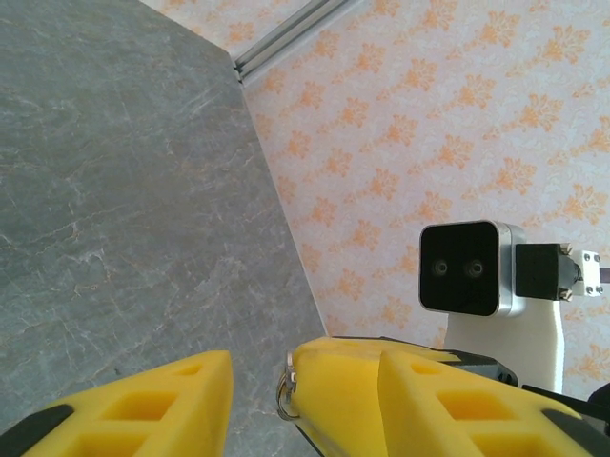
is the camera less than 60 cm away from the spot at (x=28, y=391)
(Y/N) Y.
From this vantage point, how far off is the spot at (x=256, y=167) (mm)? 628 mm.
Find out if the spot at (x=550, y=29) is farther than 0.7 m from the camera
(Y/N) N.
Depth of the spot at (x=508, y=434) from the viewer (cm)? 5.7 cm.
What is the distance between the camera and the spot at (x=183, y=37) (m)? 0.589 m.
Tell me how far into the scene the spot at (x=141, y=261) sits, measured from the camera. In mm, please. 373 mm.
